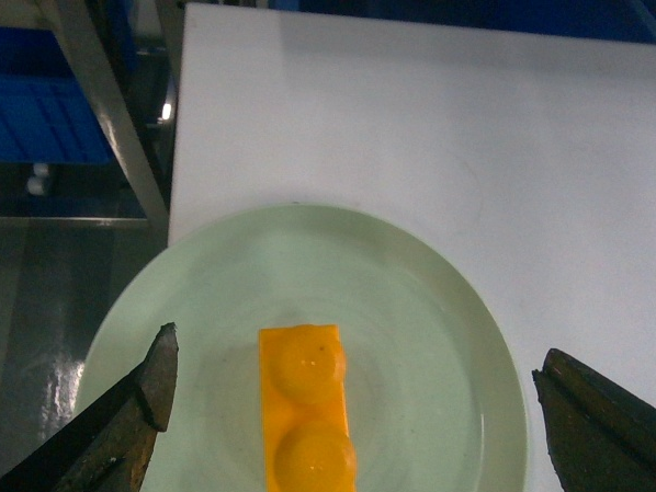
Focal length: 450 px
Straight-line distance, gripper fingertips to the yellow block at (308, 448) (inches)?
2.0 inches
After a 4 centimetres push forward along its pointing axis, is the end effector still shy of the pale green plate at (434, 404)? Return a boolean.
true
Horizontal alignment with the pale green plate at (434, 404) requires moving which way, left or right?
right
